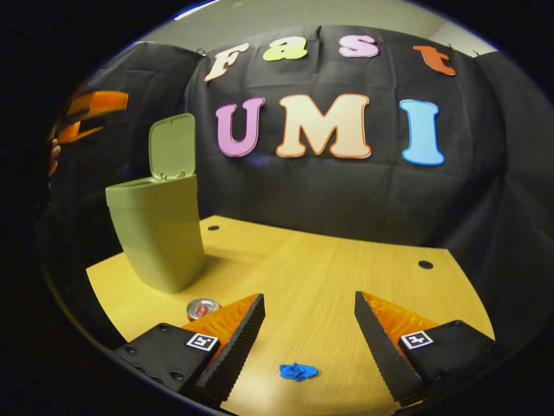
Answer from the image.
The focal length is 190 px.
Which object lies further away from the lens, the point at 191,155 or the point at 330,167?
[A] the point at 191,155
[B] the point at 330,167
B
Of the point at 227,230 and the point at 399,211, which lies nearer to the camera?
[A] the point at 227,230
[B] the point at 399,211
B
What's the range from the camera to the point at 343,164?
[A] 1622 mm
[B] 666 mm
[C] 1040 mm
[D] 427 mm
B
